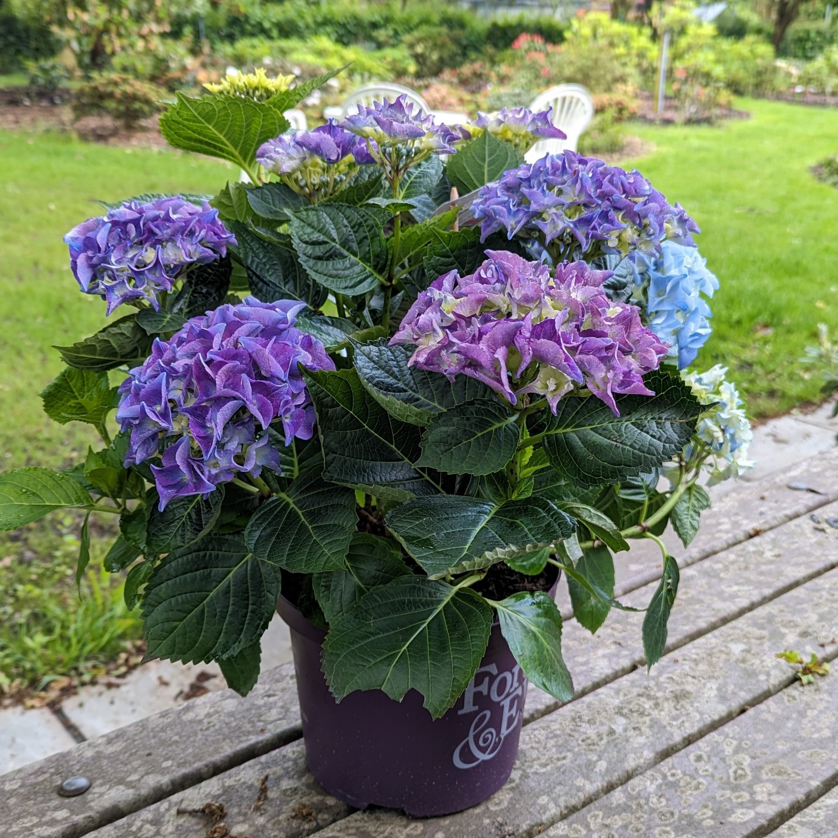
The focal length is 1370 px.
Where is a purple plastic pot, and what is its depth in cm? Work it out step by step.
Location: (407, 733)
Edge pixels: (301, 715), (515, 751)
Span in the image = √((515 − 301)² + (751 − 715)²) = 217 px
True span ≈ 17.4 cm
Depth = focal length × true span / span in the image = 1370 × 17.4 / 217 = 109.9 cm
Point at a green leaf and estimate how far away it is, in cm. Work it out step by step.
Location: (475, 530)
Edge pixels: (393, 534), (572, 527)
Span in the image = √((572 − 393)² + (534 − 527)²) = 179 px
True span ≈ 12.3 cm
Depth = focal length × true span / span in the image = 1370 × 12.3 / 179 = 94.1 cm
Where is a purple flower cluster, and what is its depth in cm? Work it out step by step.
Location: (531, 331)
Edge pixels: (408, 313), (667, 348)
Span in the image = √((667 − 408)² + (348 − 313)²) = 261 px
True span ≈ 17.2 cm
Depth = focal length × true span / span in the image = 1370 × 17.2 / 261 = 90.3 cm
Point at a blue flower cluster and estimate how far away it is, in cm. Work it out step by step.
Location: (677, 298)
Edge pixels: (665, 241), (689, 363)
Span in the image = √((689 − 665)² + (363 − 241)²) = 124 px
True span ≈ 9.9 cm
Depth = focal length × true span / span in the image = 1370 × 9.9 / 124 = 109.4 cm
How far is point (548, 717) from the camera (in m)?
1.232
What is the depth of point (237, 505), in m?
1.042
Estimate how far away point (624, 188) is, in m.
1.018
